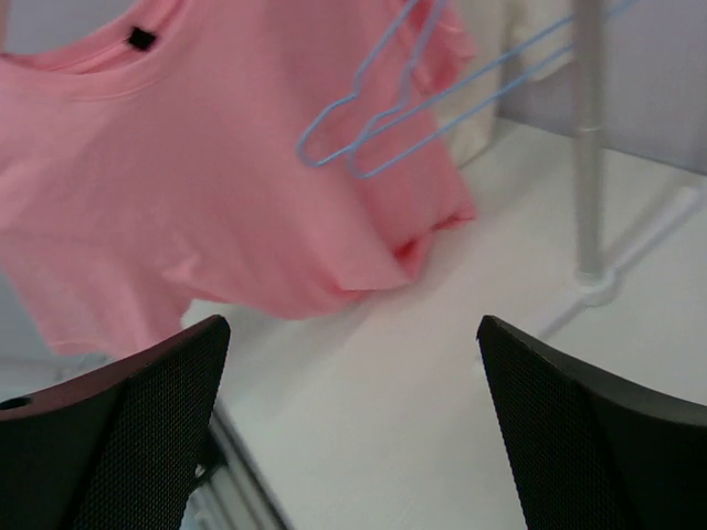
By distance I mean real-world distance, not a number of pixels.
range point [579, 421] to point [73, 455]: 9 centimetres
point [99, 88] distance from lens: 34 centimetres
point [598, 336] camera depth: 51 centimetres
